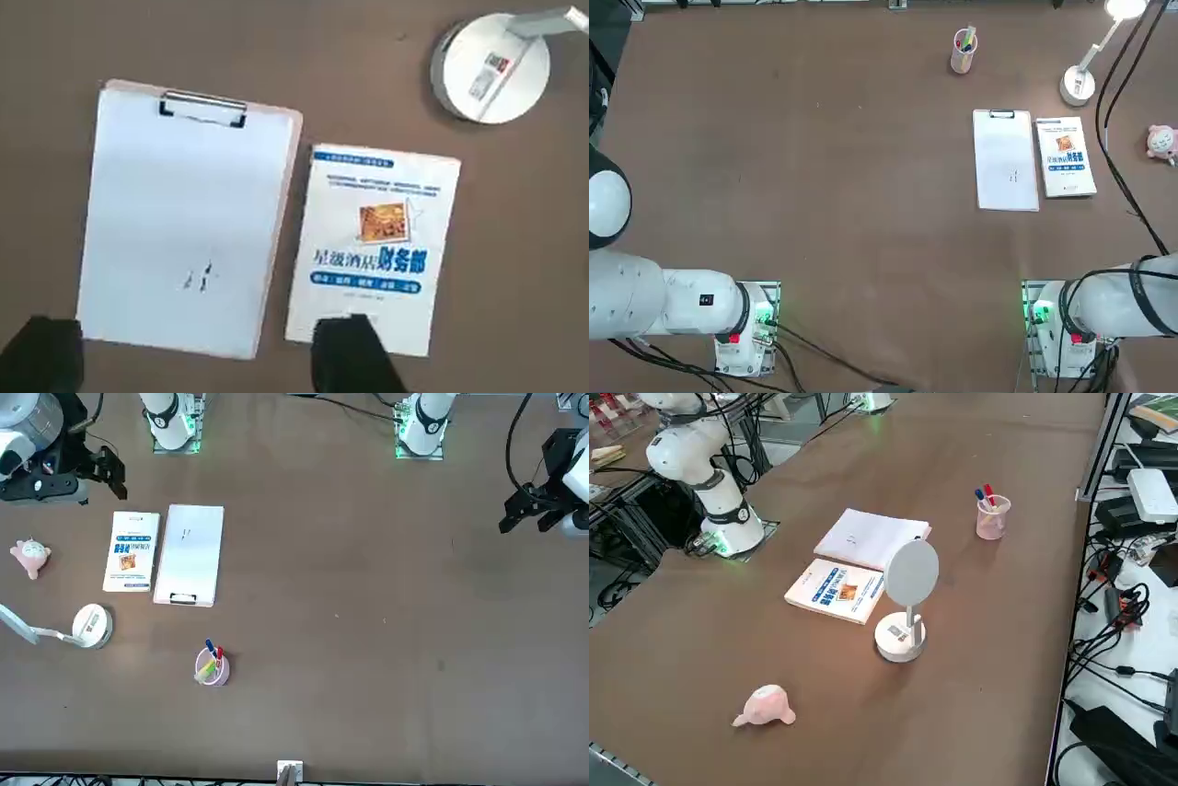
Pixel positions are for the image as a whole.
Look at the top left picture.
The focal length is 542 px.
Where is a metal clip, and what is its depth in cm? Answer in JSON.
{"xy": [203, 102], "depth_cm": 59.8}
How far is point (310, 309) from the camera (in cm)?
64.2
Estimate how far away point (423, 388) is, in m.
0.679
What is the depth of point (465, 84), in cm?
57.6
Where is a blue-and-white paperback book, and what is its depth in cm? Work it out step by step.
Position in the image: (374, 249)
Opposite edges: (300, 238), (441, 260)
Size in the image = sqrt((441 - 300)^2 + (260 - 238)^2) = 143 px
Real size ≈ 16.8 cm
Distance = focal length * real size / size in the image = 542 * 16.8 / 143 = 63.7 cm
